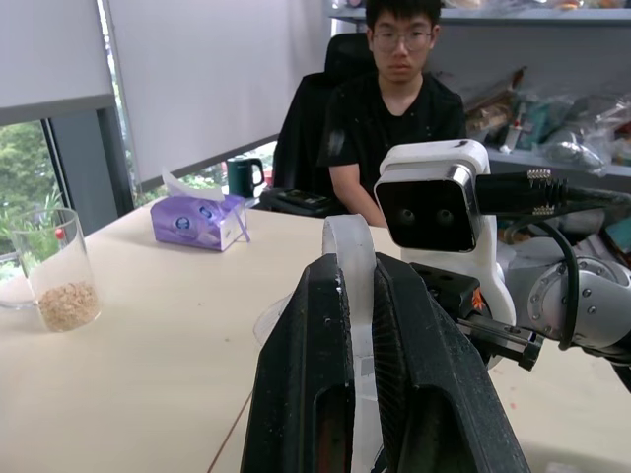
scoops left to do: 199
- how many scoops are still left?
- 199 scoops
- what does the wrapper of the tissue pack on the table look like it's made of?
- soft plastic
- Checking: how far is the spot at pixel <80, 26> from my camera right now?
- About 0.790 meters.
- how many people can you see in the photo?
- there's just one person.
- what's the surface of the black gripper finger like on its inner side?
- it has a ridged, ribbed texture.
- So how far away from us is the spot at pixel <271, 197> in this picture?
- About 1.183 meters.
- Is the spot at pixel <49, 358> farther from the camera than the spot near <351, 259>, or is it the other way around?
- The spot at pixel <49, 358>.
